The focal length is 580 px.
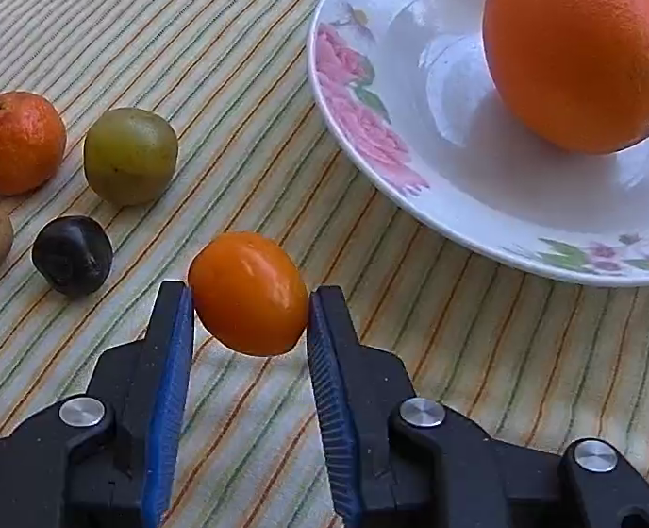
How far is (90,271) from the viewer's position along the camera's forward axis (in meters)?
0.159

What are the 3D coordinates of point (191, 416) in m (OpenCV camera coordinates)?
(-0.034, 0.041, 0.148)

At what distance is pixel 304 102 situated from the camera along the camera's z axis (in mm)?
208

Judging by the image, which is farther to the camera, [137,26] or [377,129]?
[137,26]

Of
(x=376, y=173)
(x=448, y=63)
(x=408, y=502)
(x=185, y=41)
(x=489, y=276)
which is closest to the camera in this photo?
(x=408, y=502)

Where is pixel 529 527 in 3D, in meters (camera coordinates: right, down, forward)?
(0.031, 0.039, 0.076)

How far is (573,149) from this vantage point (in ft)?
0.545

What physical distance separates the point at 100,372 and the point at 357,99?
0.117 meters

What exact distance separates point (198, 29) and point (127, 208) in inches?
3.75

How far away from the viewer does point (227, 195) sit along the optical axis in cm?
18.8

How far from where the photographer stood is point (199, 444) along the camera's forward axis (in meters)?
0.144

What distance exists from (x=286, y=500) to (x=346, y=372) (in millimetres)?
59

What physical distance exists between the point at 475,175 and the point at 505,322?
1.85 inches

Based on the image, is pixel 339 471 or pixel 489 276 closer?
pixel 339 471

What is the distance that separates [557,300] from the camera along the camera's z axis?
0.163 m

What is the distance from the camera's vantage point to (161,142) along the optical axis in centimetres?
17.3

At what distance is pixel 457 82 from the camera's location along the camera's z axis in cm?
19.9

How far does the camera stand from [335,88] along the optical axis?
0.169 m

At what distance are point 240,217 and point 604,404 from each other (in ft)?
0.408

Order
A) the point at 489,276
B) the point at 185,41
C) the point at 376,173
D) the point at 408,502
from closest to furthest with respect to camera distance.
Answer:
the point at 408,502
the point at 376,173
the point at 489,276
the point at 185,41

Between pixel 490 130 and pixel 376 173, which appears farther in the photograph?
pixel 490 130

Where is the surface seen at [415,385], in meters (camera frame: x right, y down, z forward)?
(0.024, 0.033, 0.151)

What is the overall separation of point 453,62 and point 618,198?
0.260 ft
